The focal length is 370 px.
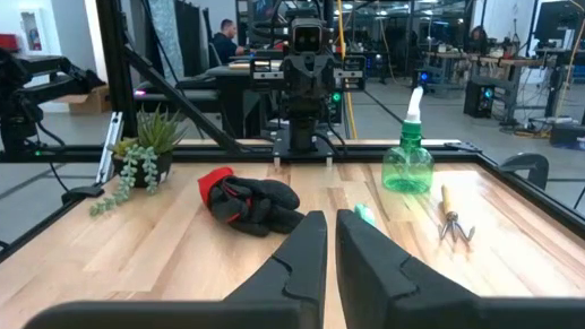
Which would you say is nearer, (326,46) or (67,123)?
(326,46)

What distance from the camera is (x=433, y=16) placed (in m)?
5.338

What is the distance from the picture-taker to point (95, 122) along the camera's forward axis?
195.98 inches

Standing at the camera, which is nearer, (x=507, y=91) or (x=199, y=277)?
(x=199, y=277)

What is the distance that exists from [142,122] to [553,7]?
4784 millimetres

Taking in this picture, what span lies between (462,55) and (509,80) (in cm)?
78.3

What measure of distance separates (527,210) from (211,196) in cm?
47.4

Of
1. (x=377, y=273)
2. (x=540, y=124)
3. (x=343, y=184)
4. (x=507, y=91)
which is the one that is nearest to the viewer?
(x=377, y=273)

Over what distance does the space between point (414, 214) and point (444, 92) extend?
5921mm

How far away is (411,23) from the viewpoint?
540.4cm

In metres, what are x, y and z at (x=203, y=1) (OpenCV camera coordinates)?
(-1.352, -2.472, 5.534)

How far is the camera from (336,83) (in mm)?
590

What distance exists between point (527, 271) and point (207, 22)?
19.409 feet

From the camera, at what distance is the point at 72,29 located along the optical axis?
17.630ft

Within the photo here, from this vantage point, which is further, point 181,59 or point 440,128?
point 181,59

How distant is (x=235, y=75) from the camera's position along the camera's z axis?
3.965 feet

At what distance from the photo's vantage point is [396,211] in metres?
0.550

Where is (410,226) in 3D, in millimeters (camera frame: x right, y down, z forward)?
(164, 87, 508)

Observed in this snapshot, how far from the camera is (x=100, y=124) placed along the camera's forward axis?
15.851ft

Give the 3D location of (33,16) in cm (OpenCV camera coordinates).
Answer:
(-354.4, -203.1, 499.5)

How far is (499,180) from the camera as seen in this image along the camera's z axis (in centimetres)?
66.6

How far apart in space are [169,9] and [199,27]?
0.569 m

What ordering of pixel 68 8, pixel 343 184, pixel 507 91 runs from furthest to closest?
pixel 68 8, pixel 507 91, pixel 343 184
